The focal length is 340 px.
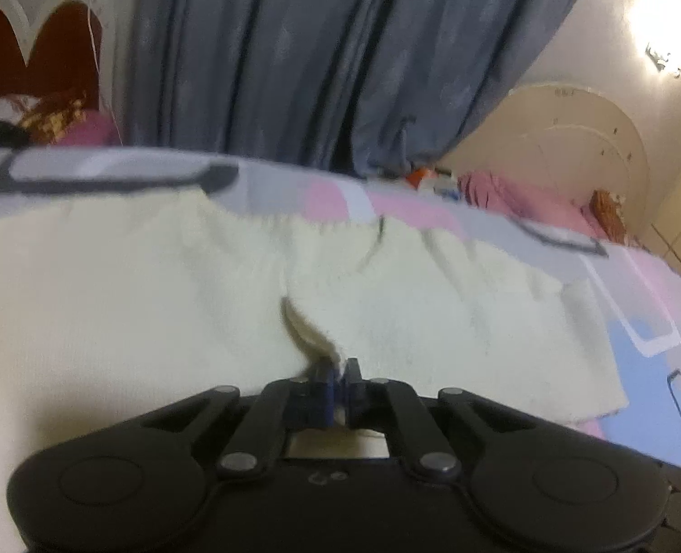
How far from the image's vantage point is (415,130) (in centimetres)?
104.2

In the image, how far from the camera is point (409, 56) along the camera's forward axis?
88.9 cm

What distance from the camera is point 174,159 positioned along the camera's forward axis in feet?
0.83

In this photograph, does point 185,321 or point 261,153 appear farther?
point 261,153

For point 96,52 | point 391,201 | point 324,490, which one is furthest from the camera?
point 96,52

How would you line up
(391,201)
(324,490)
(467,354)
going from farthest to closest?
1. (391,201)
2. (467,354)
3. (324,490)

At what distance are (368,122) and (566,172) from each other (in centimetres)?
108.2

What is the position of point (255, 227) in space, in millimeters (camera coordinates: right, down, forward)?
(-57, -33, 221)

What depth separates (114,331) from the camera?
0.457 ft

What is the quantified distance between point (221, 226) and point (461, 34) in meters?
1.08

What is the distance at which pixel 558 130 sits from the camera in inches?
46.80

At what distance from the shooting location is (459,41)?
2.795 ft

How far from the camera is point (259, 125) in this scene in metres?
1.02

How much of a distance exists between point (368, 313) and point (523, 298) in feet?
0.49

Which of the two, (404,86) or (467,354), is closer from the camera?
(467,354)

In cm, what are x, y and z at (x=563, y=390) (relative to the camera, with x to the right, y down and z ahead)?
(16.1, 8.1, 19.5)

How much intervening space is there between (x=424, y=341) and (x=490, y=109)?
1140 millimetres

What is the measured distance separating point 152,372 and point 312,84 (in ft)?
3.55

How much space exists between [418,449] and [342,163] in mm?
1167

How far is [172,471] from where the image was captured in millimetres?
52

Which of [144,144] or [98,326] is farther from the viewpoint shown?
[144,144]

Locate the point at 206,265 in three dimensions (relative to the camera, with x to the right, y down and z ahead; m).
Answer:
(-0.078, -0.007, 0.186)

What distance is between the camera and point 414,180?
1157 mm
